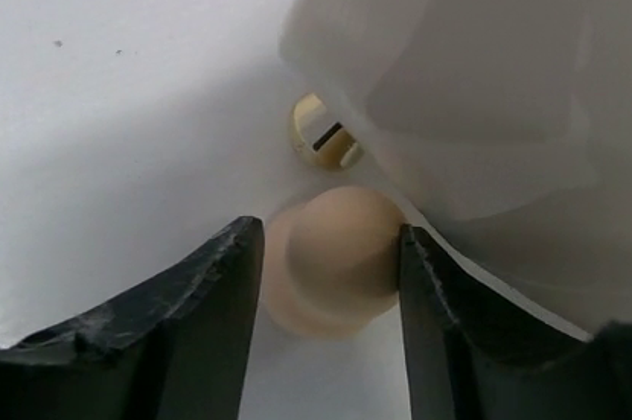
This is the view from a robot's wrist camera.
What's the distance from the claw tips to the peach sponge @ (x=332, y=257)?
I'd put it at 0.5 cm.
